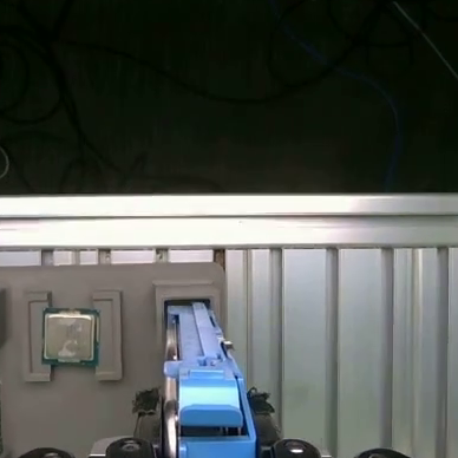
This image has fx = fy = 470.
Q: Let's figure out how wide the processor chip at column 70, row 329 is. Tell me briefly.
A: The width across the processor chip at column 70, row 329 works out to 3.5cm.
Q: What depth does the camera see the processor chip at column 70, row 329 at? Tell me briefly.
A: The camera is separated from the processor chip at column 70, row 329 by 30.3cm.
